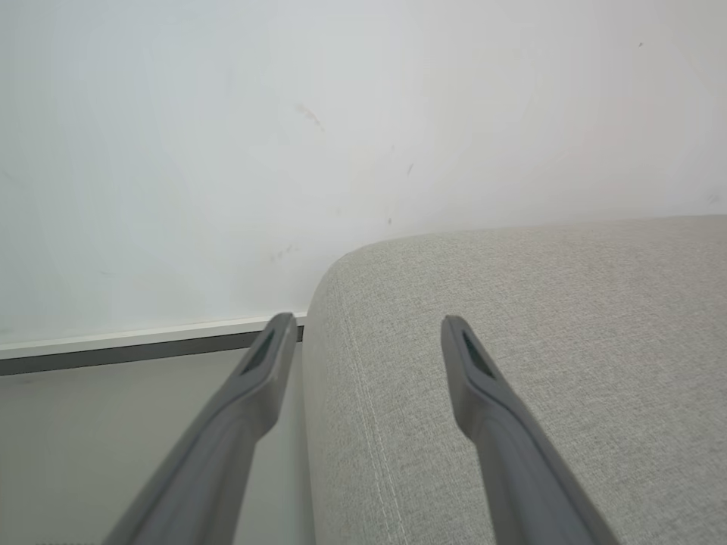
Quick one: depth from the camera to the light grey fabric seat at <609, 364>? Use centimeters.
That's 22.4 cm.
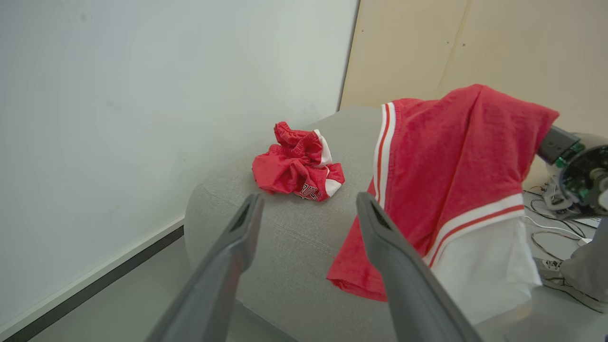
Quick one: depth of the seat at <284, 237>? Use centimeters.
That's 38.4 cm.
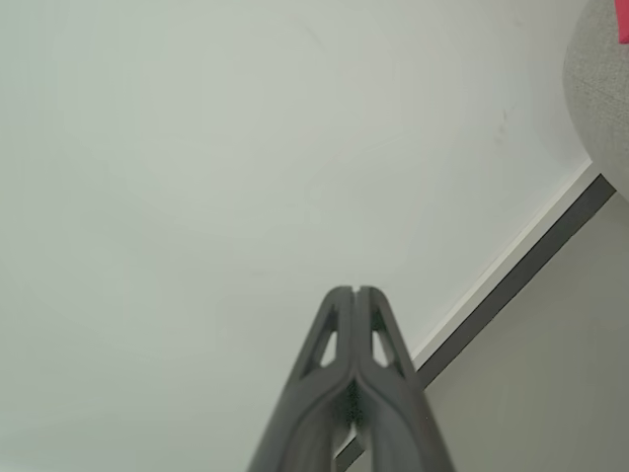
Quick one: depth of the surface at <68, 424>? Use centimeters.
That's 87.8 cm.
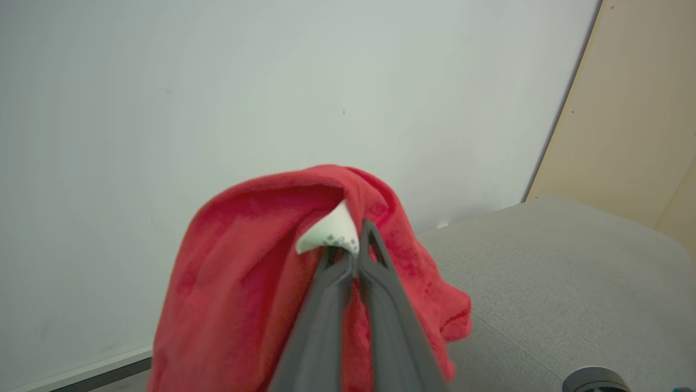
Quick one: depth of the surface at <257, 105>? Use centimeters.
That's 52.9 cm.
